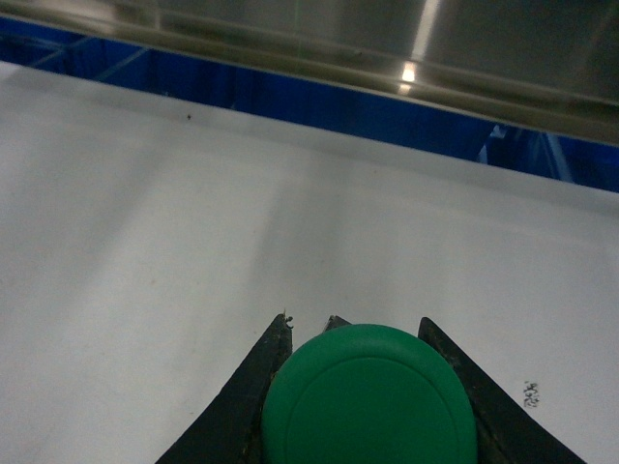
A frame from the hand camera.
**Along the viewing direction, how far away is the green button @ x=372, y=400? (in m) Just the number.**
0.067

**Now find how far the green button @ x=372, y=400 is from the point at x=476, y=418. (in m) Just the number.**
0.019

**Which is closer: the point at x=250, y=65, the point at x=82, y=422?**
point at x=82, y=422

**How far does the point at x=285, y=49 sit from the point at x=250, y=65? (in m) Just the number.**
0.032

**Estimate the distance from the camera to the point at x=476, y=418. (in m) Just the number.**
0.068

